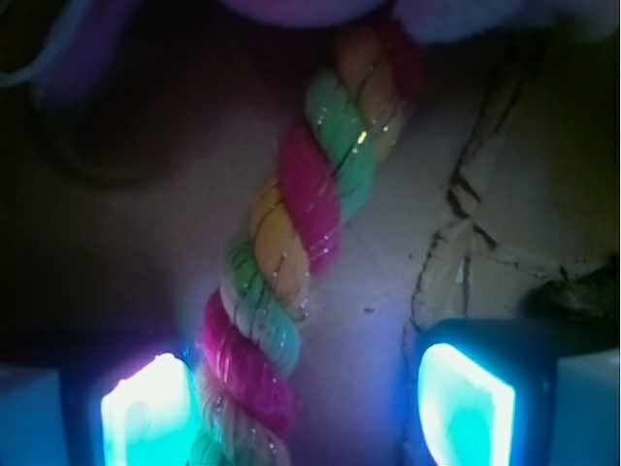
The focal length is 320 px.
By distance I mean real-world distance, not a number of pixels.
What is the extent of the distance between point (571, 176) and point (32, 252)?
0.495ft

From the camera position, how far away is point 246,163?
0.085m

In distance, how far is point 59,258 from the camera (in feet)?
0.267

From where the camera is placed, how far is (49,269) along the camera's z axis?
8.1 cm

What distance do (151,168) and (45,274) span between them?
4.0 cm

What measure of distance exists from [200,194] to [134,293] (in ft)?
0.103

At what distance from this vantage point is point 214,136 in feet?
0.278

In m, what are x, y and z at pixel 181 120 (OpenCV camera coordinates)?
(-0.030, -0.031, 0.084)

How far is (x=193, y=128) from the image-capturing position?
0.276 ft

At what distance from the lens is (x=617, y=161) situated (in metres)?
0.082

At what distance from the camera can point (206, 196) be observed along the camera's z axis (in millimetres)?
84

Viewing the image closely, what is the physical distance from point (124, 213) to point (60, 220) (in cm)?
1.8

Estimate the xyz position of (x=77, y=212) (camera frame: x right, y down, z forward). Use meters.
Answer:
(-0.058, -0.007, 0.082)

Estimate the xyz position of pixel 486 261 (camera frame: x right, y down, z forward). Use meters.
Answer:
(0.052, 0.007, 0.085)

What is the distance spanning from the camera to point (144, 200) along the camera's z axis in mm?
83

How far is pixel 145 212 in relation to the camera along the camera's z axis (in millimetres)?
83
